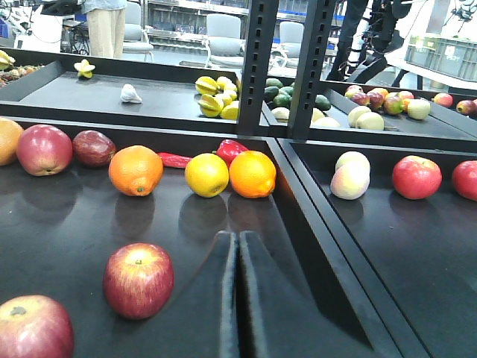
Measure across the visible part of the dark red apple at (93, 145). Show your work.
Actual size ≈ 7.2 cm
Edge pixels: (83, 164), (101, 133)
Apparent size = √((101 - 83)² + (164 - 133)²) = 36 px
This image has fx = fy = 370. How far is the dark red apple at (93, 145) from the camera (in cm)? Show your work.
Depth = focal length × actual size / apparent size = 370 × 7.2 / 36 = 74.0 cm
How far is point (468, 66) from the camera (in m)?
2.253
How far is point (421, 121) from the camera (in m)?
1.473
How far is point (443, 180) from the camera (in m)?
0.938
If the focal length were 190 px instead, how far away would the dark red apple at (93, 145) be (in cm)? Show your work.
Depth = focal length × actual size / apparent size = 190 × 7.2 / 36 = 38.0 cm
